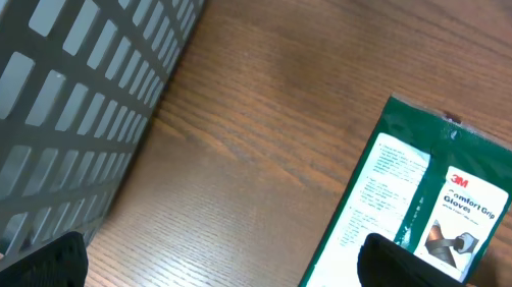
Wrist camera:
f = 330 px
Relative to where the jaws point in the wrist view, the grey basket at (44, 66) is 3.8cm up.
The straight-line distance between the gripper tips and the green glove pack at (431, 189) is 29.3cm.
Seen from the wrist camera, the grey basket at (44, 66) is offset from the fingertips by 7.0cm left.
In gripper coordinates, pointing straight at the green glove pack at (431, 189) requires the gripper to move down.
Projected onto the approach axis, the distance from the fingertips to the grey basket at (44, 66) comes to 6.1cm.
